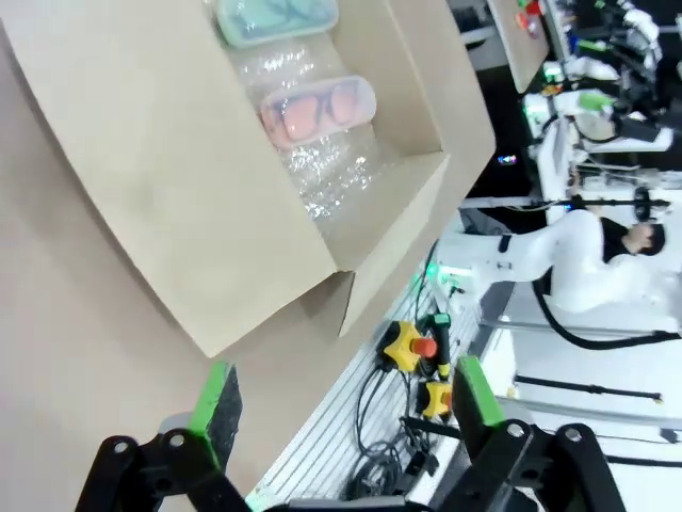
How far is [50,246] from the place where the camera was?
237 mm

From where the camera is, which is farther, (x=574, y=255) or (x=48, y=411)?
(x=574, y=255)

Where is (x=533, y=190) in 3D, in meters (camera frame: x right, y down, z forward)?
(1.046, -0.388, 1.905)

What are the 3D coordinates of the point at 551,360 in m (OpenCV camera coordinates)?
(1.561, 0.727, 2.518)

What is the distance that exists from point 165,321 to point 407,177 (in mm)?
306

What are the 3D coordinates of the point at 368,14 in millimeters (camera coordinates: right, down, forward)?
(33, -300, 404)

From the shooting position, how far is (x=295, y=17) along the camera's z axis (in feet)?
1.20

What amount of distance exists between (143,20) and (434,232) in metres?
0.55

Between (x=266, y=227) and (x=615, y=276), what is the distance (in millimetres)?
809

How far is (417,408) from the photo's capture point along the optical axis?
2.987 ft

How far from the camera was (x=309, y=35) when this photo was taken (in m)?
0.42

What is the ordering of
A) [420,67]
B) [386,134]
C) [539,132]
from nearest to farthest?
[386,134], [420,67], [539,132]

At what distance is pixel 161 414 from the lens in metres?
0.31

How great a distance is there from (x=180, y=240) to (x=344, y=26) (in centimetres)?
35.0

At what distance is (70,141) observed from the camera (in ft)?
0.67

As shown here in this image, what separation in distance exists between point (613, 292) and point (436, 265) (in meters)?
0.44

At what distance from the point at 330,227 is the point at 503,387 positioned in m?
1.24

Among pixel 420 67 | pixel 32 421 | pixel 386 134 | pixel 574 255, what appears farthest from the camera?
pixel 574 255

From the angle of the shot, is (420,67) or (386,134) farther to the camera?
(420,67)

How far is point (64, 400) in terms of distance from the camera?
240 mm

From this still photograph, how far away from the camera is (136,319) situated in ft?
0.96

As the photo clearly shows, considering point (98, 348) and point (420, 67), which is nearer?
point (98, 348)

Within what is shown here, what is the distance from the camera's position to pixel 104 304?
0.27m
